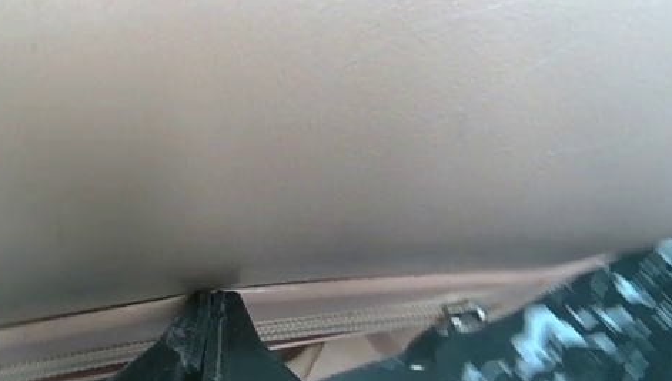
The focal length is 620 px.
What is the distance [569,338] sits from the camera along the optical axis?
338 mm

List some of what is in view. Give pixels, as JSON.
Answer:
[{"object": "zipper", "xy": [52, 366]}, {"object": "shell", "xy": [207, 69]}]

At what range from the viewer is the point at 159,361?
0.302ft

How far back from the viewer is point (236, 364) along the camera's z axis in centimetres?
9.3

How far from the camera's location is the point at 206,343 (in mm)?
103

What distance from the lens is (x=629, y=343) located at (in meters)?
0.350

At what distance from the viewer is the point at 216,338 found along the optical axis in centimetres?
10.5
